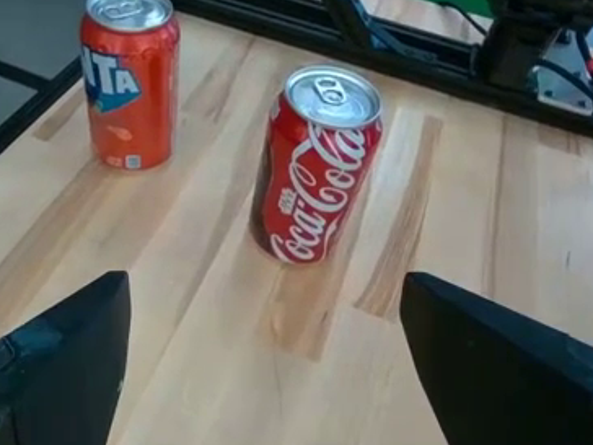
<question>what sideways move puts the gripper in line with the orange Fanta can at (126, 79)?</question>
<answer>Left 7.8 cm.</answer>
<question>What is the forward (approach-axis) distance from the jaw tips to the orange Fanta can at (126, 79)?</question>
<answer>25.2 cm.</answer>
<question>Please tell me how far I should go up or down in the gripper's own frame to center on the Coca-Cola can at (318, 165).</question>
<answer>Down 2.6 cm.</answer>
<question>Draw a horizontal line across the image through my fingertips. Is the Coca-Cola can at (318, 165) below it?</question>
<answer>No.</answer>
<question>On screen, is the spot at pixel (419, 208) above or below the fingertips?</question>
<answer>Above.</answer>
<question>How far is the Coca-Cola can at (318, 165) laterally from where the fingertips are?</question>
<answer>Right 3.8 cm.</answer>
